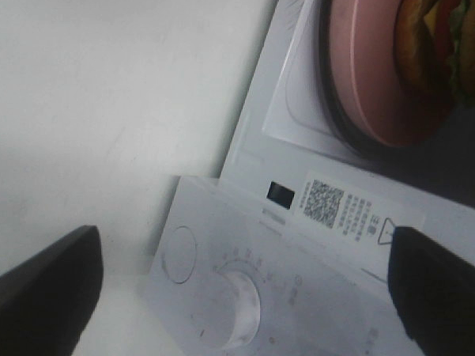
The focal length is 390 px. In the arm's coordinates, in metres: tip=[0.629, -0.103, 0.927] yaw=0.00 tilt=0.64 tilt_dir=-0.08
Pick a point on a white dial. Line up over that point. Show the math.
White dial: pixel (232, 301)
Spot straight below the gripper: (77, 111)
Offset right in the image ≈ 0.028 m
Offset up in the image ≈ -0.071 m
Image right, in the arm's axes = (cos(yaw), sin(yaw)) = (cos(0.00), sin(0.00)) = (1.000, 0.000)
Image up, in the arm's axes = (-sin(yaw), cos(yaw)) = (0.000, 1.000)
Move = offset right · image right + offset up · image up = 0.028 · (1.000, 0.000) + (-0.071) · (0.000, 1.000) = (0.028, -0.071) m
New position = tip + move = (0.629, -0.103) + (0.028, -0.071) = (0.657, -0.174) m
Distance to move = √(0.028² + (-0.071)²) = 0.076 m
Already lined up (within 0.02 m)? 0.076 ≥ 0.02, so no
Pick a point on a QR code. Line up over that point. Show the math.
QR code: pixel (322, 202)
Spot straight below the gripper: (77, 111)
Offset right in the image ≈ 0.074 m
Offset up in the image ≈ -0.025 m
Image right, in the arm's axes = (cos(yaw), sin(yaw)) = (cos(0.00), sin(0.00)) = (1.000, 0.000)
Image up, in the arm's axes = (-sin(yaw), cos(yaw)) = (0.000, 1.000)
Move = offset right · image right + offset up · image up = 0.074 · (1.000, 0.000) + (-0.025) · (0.000, 1.000) = (0.074, -0.025) m
New position = tip + move = (0.629, -0.103) + (0.074, -0.025) = (0.703, -0.128) m
Distance to move = √(0.074² + (-0.025)²) = 0.078 m
Already lined up (within 0.02 m)? 0.078 ≥ 0.02, so no
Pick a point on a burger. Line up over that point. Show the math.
Burger: pixel (449, 40)
Spot straight below the gripper: (77, 111)
Offset right in the image ≈ 0.237 m
Offset up in the image ≈ 0.036 m
Image right, in the arm's axes = (cos(yaw), sin(yaw)) = (cos(0.00), sin(0.00)) = (1.000, 0.000)
Image up, in the arm's axes = (-sin(yaw), cos(yaw)) = (0.000, 1.000)
Move = offset right · image right + offset up · image up = 0.237 · (1.000, 0.000) + 0.036 · (0.000, 1.000) = (0.237, 0.036) m
New position = tip + move = (0.629, -0.103) + (0.237, 0.036) = (0.866, -0.067) m
Distance to move = √(0.237² + 0.036²) = 0.240 m
Already lined up (within 0.02 m)? 0.240 ≥ 0.02, so no
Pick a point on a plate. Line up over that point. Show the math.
Plate: pixel (366, 80)
Spot straight below the gripper: (77, 111)
Offset right in the image ≈ 0.208 m
Offset up in the image ≈ 0.002 m
Image right, in the arm's axes = (cos(yaw), sin(yaw)) = (cos(0.00), sin(0.00)) = (1.000, 0.000)
Image up, in the arm's axes = (-sin(yaw), cos(yaw)) = (0.000, 1.000)
Move = offset right · image right + offset up · image up = 0.208 · (1.000, 0.000) + 0.002 · (0.000, 1.000) = (0.208, 0.002) m
New position = tip + move = (0.629, -0.103) + (0.208, 0.002) = (0.837, -0.101) m
Distance to move = √(0.208² + 0.002²) = 0.208 m
Already lined up (within 0.02 m)? 0.208 ≥ 0.02, so no
